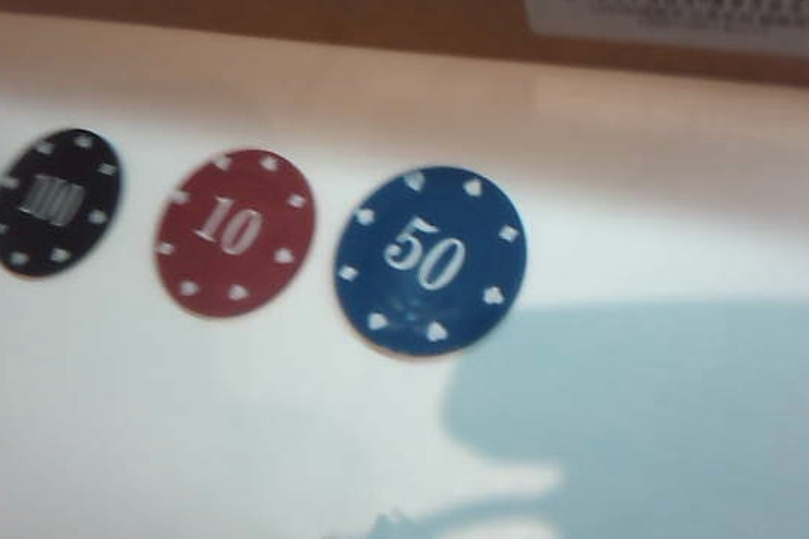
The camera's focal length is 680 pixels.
If a cloth were dragged sideways across the view toward the right, which would be the final one it met, the red chip seen at (x=234, y=231) or the blue chip seen at (x=431, y=254)?
the blue chip
If the red chip seen at (x=234, y=231) were pushed a little toward the right edge of the frame, would it get farther from the centre?
no
